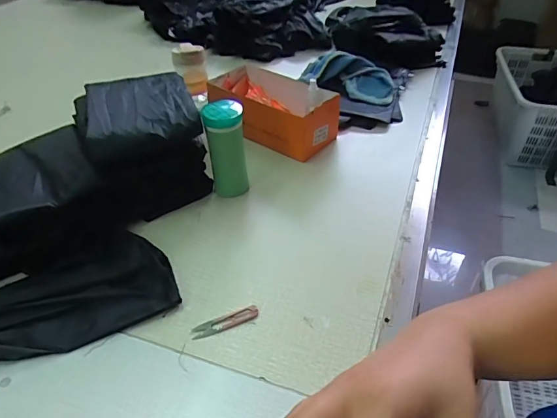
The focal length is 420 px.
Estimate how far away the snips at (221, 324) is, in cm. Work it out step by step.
Opposite edges: (192, 334), (259, 310)
Physical span ≈ 10.9 cm
Apparent span = √((259 - 192)² + (334 - 310)²) = 71 px
Distance from the camera = focal length · physical span / apparent span = 420 · 10.9 / 71 = 64.5 cm
